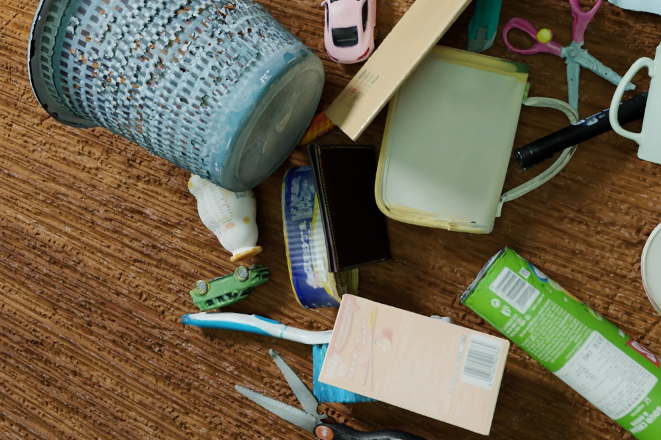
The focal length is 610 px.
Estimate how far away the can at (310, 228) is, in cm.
61.4
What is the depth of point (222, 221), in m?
0.621
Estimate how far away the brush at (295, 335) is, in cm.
63.1
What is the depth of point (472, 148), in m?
0.543
